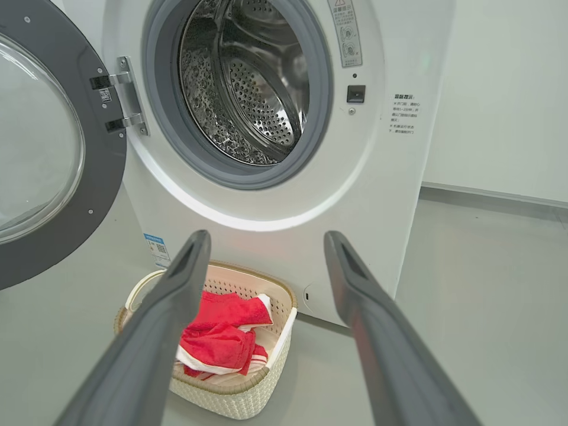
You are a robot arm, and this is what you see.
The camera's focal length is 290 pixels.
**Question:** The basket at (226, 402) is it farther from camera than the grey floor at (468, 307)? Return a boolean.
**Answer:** False

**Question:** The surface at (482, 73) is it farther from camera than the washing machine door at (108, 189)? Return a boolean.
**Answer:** True

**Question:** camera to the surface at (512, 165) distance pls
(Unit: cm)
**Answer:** 89.6 cm, roughly.

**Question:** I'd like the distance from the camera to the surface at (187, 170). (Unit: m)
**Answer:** It's about 0.559 m away.

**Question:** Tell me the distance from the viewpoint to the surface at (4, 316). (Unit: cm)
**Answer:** It's about 64.0 cm away.

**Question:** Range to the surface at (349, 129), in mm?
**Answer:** The depth is 412 mm.

